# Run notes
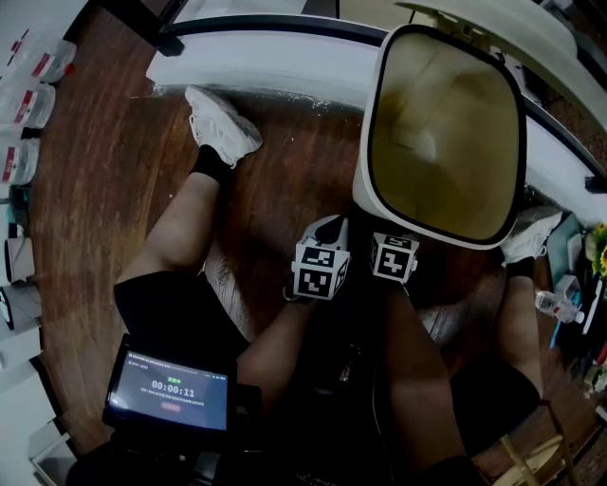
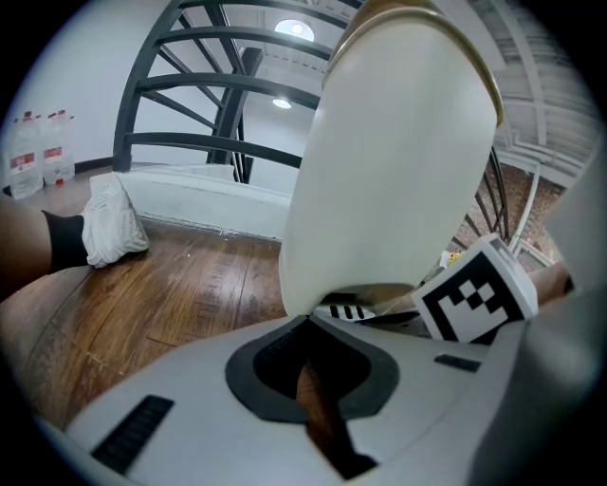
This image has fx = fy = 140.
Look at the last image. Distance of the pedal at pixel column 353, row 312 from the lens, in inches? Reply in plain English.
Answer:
The pedal at pixel column 353, row 312 sits about 7.9 inches away.
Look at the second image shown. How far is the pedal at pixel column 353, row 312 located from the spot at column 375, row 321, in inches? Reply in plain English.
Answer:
I'd say 1.8 inches.
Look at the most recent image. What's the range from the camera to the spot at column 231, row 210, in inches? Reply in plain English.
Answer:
Somewhere near 12.7 inches.
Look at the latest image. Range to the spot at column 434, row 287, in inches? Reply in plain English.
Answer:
The camera is 3.0 inches from the spot at column 434, row 287.
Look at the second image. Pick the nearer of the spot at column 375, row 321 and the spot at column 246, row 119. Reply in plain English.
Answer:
The spot at column 375, row 321, I think.
